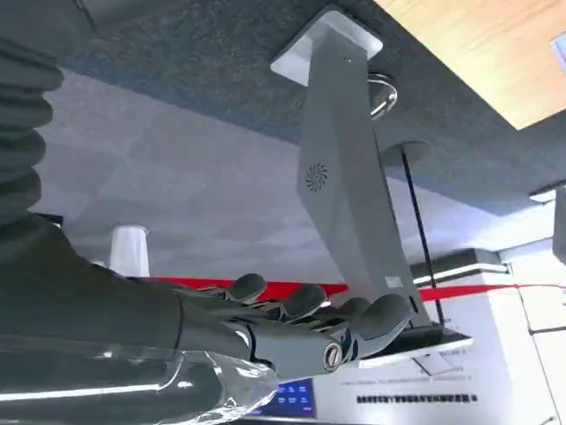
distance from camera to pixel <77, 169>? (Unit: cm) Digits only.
187.8
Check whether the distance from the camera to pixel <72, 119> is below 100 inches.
Yes
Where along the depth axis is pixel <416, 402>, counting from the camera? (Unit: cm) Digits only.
472.3
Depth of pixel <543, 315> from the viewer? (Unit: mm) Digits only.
4775
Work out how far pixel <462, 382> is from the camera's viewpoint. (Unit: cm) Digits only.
446.7
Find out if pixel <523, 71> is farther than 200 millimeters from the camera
Yes
